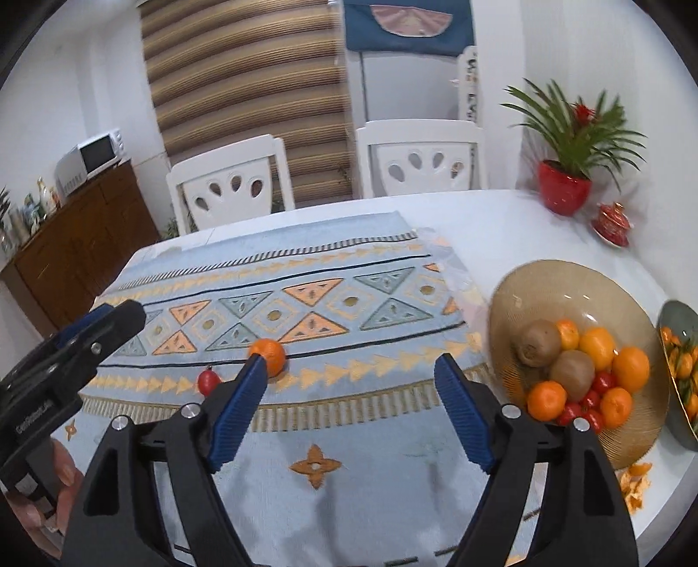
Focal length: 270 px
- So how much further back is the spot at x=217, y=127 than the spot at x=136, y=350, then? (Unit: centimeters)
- With the spot at x=136, y=350 set to zero depth, the spot at x=217, y=127 sits at 106.2cm.
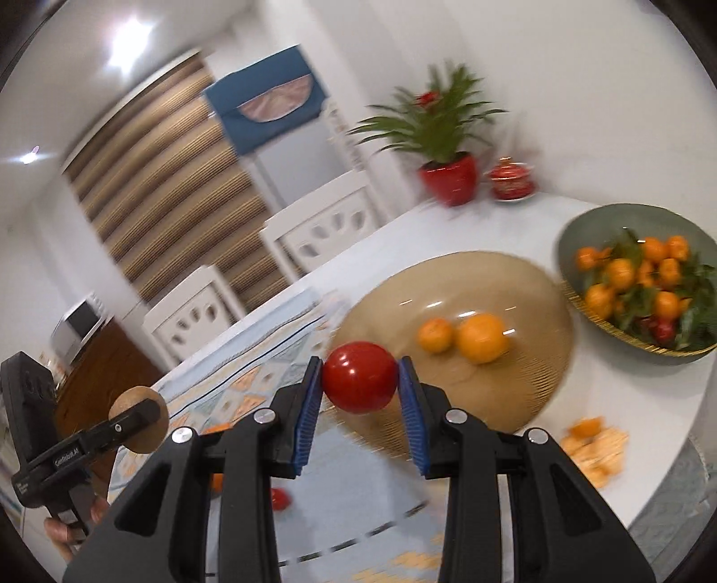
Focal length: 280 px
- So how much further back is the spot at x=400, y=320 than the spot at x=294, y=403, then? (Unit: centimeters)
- With the spot at x=294, y=403 set to zero depth, the spot at x=400, y=320 sits at 28.6cm.
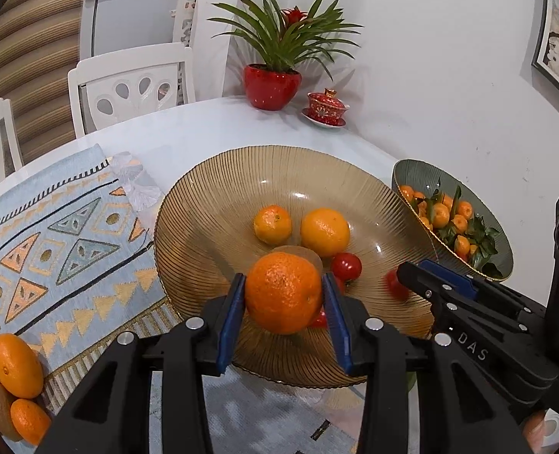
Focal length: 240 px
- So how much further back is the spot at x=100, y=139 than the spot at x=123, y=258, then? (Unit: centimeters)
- With the spot at x=123, y=258 set to zero depth, the spot at x=100, y=139 sits at 15.5cm.
